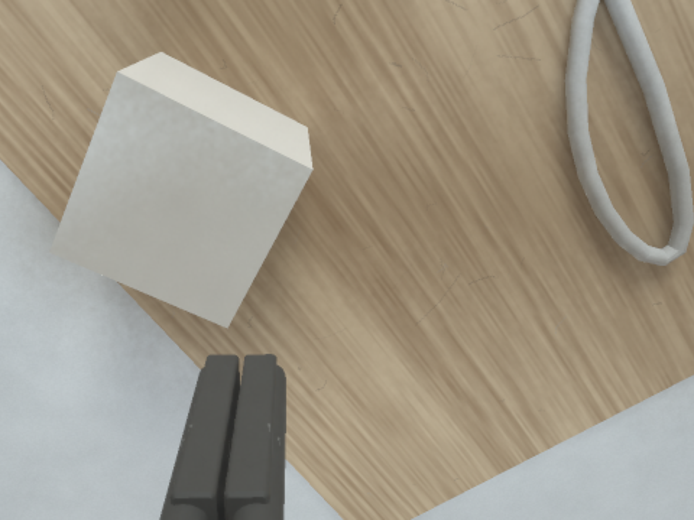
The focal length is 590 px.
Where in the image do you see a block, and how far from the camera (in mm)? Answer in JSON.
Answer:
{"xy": [184, 188], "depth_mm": 127}

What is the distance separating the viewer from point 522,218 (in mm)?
186

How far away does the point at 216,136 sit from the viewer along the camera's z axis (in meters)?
0.12

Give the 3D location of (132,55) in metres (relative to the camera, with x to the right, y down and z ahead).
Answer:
(-0.058, -0.055, 0.156)

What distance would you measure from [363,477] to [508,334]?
0.254 feet

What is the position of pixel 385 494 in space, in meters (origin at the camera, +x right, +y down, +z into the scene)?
(0.014, 0.090, 0.229)

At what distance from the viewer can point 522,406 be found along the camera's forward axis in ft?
0.71

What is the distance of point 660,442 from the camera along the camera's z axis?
23.0cm

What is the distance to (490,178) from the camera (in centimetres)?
18.0

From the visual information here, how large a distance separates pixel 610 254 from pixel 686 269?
0.03 meters

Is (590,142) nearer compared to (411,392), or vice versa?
(590,142)

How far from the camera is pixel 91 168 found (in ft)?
0.41

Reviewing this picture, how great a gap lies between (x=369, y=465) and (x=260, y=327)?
7.2 cm

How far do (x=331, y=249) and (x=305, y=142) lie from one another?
0.04 metres

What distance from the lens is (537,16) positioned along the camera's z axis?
163 mm

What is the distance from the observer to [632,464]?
23.4 centimetres
